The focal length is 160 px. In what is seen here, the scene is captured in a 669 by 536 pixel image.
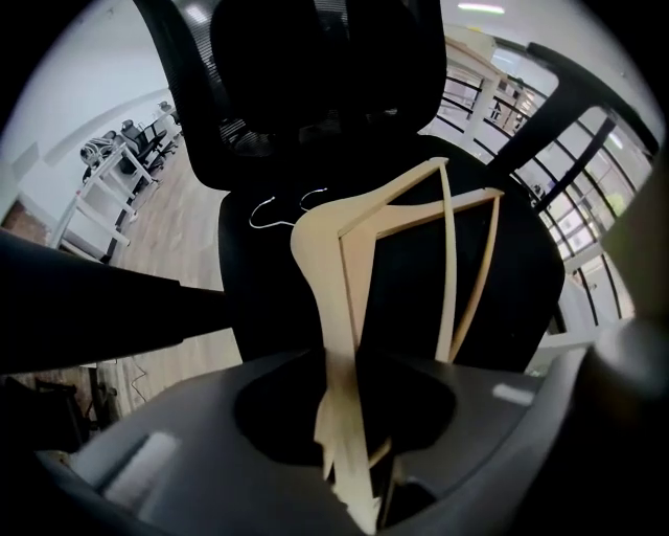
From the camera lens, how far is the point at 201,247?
0.75 m

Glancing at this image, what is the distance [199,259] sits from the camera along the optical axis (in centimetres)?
71.8

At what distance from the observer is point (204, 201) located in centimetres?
91.3

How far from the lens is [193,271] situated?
2.265 ft

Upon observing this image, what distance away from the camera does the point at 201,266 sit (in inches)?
27.51

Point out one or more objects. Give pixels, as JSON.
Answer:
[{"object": "hangers", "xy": [350, 271]}]

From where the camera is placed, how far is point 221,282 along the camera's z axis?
665 mm

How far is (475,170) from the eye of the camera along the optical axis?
0.723ft
